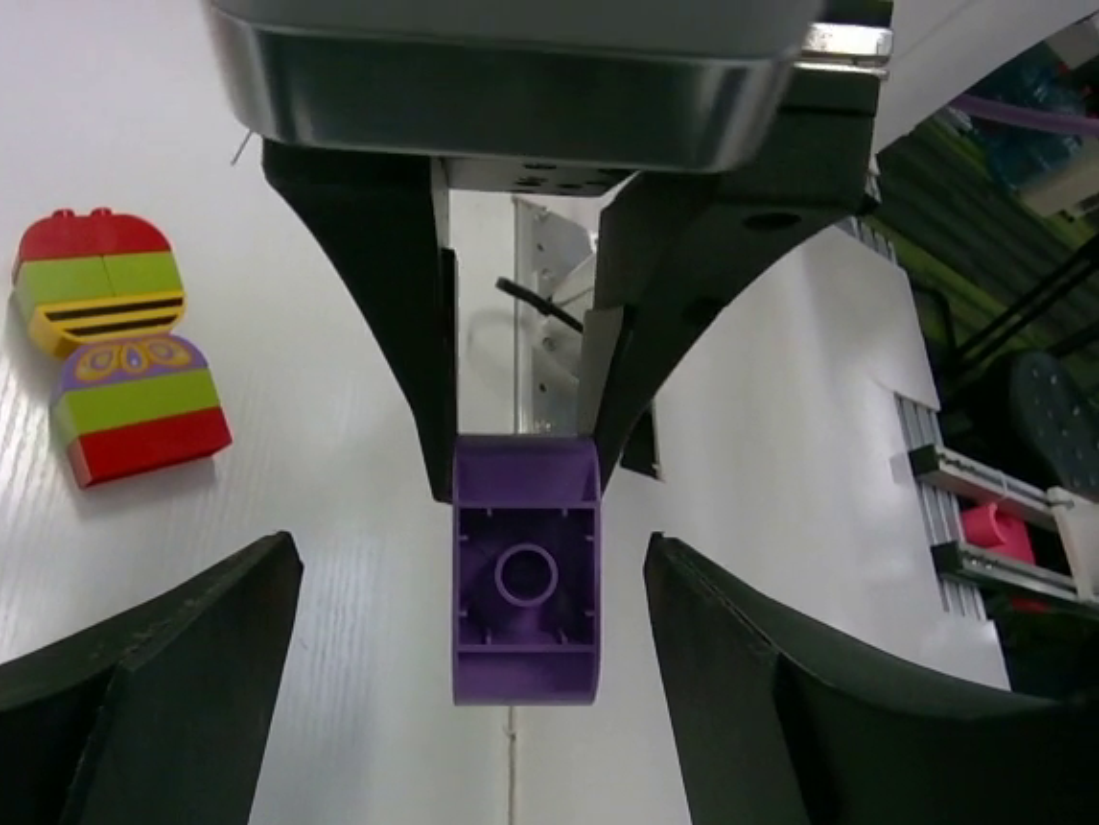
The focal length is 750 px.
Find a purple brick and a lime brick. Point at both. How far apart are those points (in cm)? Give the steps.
Purple brick: pixel (526, 490), depth ≈ 16.3 cm
Lime brick: pixel (169, 394), depth ≈ 34.1 cm
Gap across the image ≈ 16.1 cm
Depth gap = 34.1 - 16.3 = 17.8 cm
Distance = √(gap across the image² + depth gap²) = √(16.1² + 17.8²) = 24.0 cm
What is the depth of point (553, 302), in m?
0.528
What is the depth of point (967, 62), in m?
0.313
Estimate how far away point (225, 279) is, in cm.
41.6
